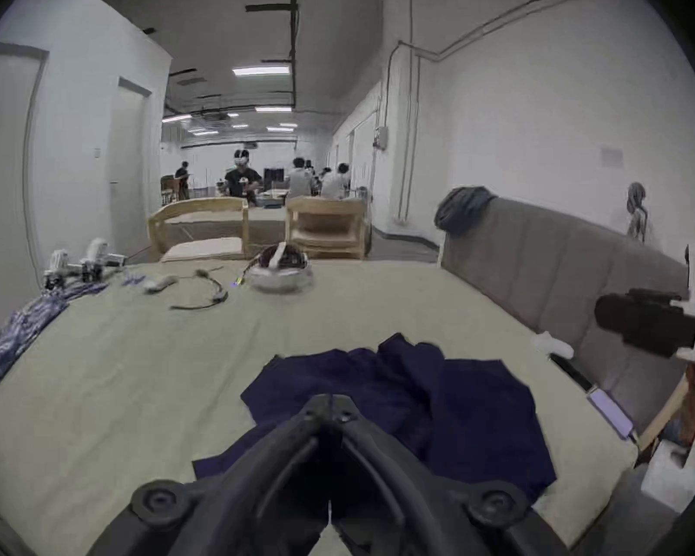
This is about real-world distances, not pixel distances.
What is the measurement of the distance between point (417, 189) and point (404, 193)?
0.753ft

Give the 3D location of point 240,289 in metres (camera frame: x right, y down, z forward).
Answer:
(-0.341, 0.034, 0.739)

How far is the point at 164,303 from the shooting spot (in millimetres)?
601

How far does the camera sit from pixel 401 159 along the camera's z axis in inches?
138.87

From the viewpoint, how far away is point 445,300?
0.798 meters

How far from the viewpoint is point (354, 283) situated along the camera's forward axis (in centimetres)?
86.0

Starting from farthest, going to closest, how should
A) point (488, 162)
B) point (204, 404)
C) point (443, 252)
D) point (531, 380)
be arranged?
1. point (488, 162)
2. point (443, 252)
3. point (531, 380)
4. point (204, 404)

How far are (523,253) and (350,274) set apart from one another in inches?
24.73

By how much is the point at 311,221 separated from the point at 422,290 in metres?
1.115

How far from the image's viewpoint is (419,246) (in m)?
3.813

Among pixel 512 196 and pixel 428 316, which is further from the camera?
pixel 512 196

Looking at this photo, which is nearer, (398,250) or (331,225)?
(331,225)

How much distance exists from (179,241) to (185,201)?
68.7cm

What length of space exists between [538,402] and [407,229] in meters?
3.797

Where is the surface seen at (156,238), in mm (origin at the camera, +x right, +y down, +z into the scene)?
(-994, -227, 1029)

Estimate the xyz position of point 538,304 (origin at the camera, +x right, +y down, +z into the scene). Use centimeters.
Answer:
(59.6, 7.0, 62.1)

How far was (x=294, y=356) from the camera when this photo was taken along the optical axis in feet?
1.429

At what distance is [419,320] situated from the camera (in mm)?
653

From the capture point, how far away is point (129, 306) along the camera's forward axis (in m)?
0.558

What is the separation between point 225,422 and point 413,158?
4019 millimetres

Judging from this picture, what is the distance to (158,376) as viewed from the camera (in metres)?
0.348

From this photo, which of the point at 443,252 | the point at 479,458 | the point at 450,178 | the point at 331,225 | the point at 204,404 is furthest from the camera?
the point at 450,178

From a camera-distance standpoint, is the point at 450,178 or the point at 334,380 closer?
the point at 334,380
